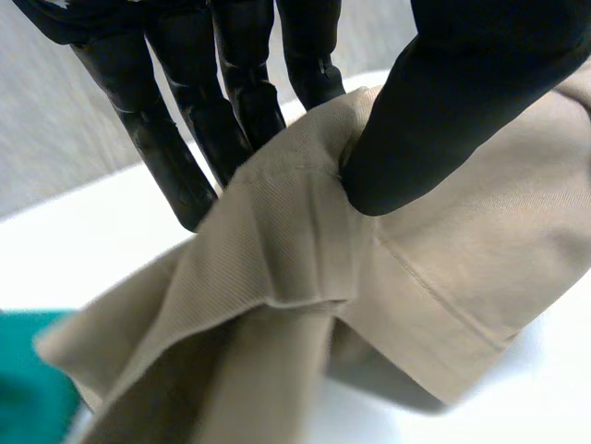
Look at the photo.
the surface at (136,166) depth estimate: 605 millimetres
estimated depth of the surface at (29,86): 502 millimetres
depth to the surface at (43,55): 503 millimetres
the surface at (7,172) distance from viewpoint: 513 millimetres
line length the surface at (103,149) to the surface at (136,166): 55 millimetres
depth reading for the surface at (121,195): 536 millimetres
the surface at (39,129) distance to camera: 522 millimetres
